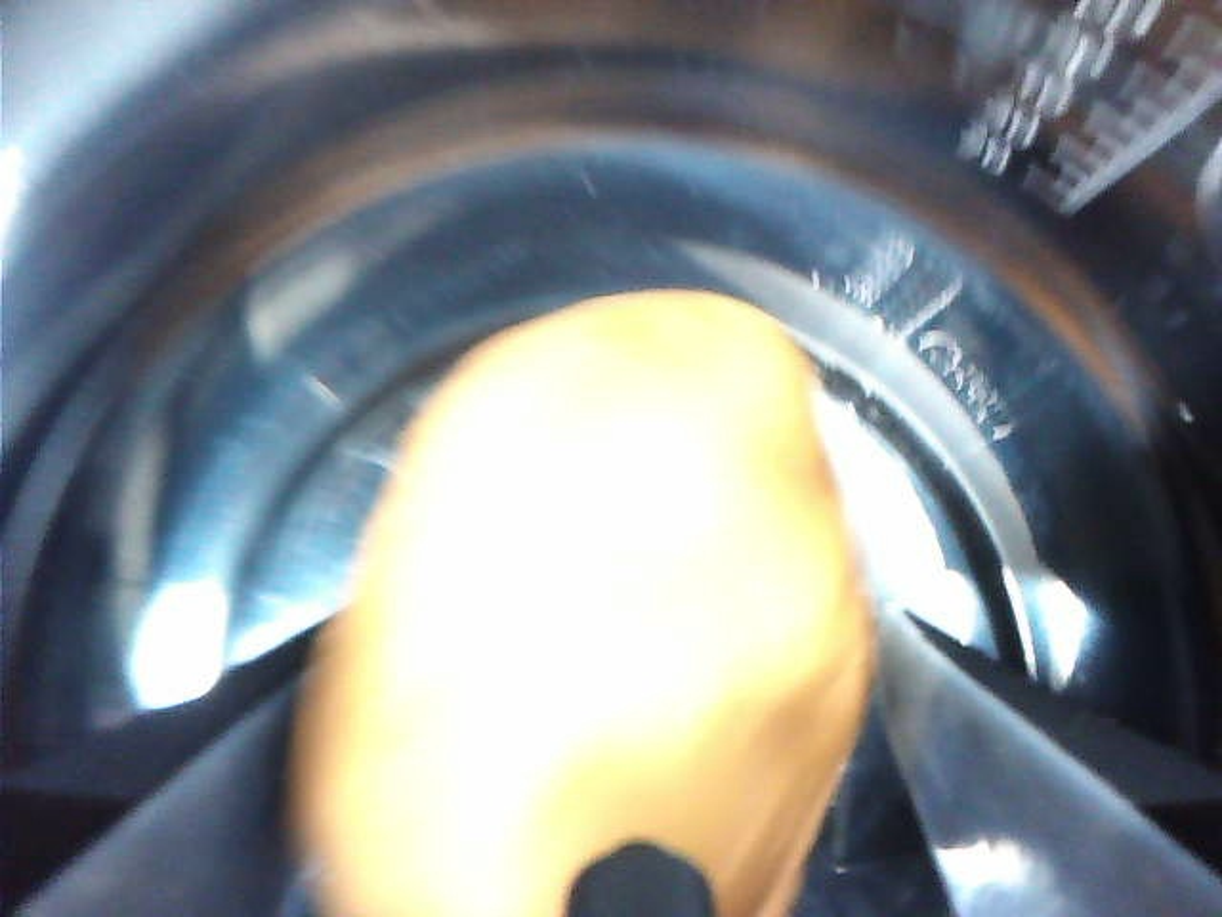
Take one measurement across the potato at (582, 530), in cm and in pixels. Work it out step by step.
Actual size: about 6.0 cm
Edges: (582, 304), (582, 875)
Size in pixels = 875 - 304 = 571 px
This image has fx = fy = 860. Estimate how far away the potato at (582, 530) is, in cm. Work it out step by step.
Distance = focal length * actual size / size in pixels = 860 * 6.0 / 571 = 9.0 cm
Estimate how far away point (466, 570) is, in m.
0.084
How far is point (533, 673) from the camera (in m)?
0.080
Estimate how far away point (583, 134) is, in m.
0.132
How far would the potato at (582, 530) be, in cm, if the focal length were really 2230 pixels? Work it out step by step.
Distance = focal length * actual size / size in pixels = 2230 * 6.0 / 571 = 23.4 cm
